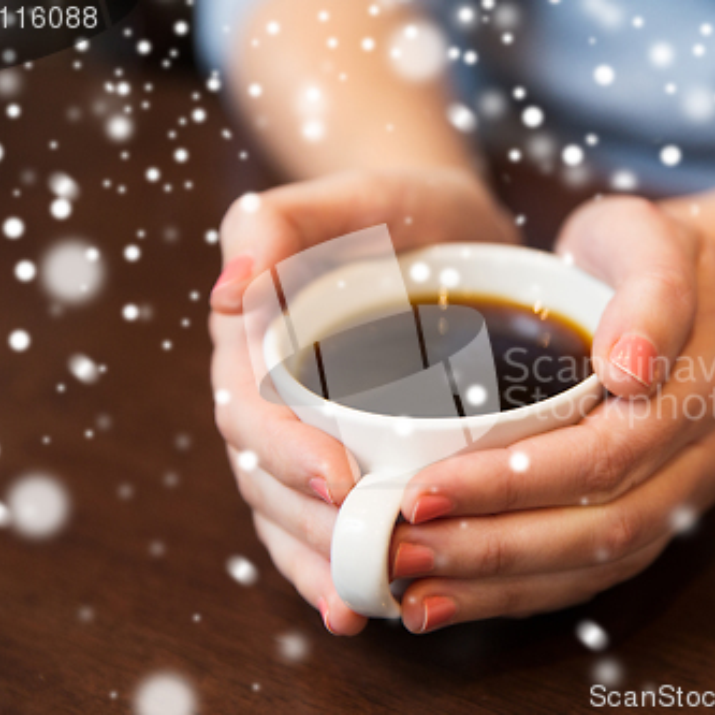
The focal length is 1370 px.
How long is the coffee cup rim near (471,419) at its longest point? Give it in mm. 92 millimeters
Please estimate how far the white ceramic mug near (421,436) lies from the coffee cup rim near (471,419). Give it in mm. 13 millimeters
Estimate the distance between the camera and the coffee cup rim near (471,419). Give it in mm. 345 millimeters
